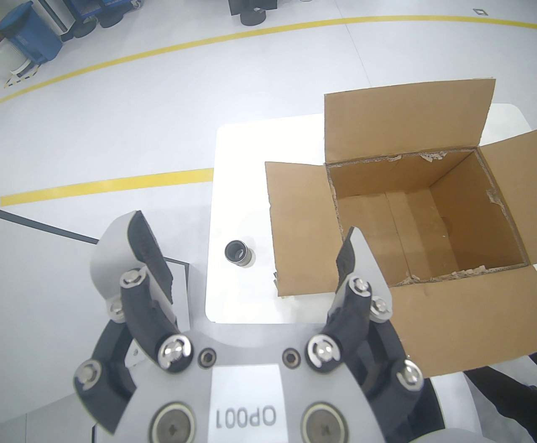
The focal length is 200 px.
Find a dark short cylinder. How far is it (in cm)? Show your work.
Location: (237, 253)
Endpoints: (230, 261), (246, 245)
Span in pixels = sqrt((246 - 230)^2 + (261 - 245)^2) = 23 px
Actual span ≈ 4.9 cm
Distance = focal length * actual span / span in pixels = 200 * 4.9 / 23 = 42.6 cm
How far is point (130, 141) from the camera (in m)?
1.502
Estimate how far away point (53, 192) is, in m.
1.415
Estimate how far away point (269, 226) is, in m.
0.527
